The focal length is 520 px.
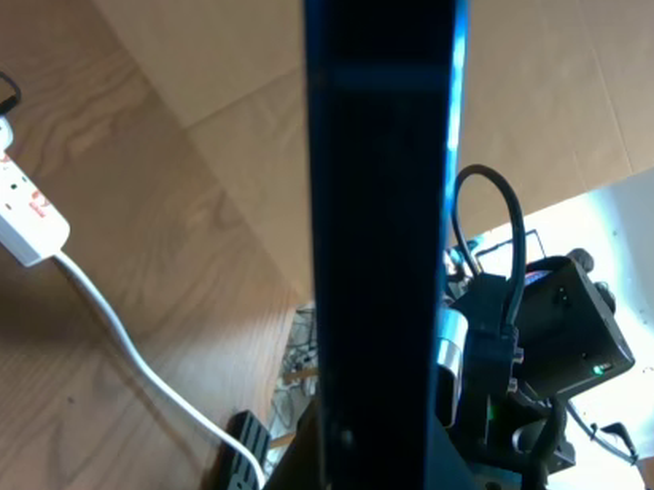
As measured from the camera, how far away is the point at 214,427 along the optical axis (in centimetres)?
66.3

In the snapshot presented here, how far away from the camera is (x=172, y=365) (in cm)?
66.8

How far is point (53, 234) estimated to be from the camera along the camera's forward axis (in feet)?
1.794

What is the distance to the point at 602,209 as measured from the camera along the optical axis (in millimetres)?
3533

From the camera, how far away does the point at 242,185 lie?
3.177ft

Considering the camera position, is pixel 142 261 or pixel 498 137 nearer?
pixel 142 261

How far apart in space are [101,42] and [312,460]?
0.879 meters

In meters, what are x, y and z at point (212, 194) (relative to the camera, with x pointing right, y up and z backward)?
(-0.199, 0.089, -0.931)

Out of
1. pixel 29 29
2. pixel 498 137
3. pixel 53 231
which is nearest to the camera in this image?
pixel 53 231

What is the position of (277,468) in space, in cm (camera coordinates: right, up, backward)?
(-0.6, -3.0, -7.0)

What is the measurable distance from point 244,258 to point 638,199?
11.393 feet

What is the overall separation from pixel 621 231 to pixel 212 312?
363.2 cm

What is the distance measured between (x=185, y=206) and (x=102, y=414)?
1.223ft

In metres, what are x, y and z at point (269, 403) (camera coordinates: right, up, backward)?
(-0.088, -0.248, -0.829)

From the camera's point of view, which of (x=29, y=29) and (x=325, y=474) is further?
(x=29, y=29)

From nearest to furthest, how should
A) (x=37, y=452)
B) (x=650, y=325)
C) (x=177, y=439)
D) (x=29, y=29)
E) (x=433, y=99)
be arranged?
(x=433, y=99)
(x=37, y=452)
(x=177, y=439)
(x=29, y=29)
(x=650, y=325)

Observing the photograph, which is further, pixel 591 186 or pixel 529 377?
pixel 591 186

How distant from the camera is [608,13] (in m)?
0.707

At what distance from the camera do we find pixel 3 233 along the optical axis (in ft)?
1.700

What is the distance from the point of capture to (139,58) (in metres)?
0.871

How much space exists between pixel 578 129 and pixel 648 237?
11.075 feet

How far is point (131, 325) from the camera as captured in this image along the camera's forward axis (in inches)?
24.92

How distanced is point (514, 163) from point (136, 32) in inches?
25.86
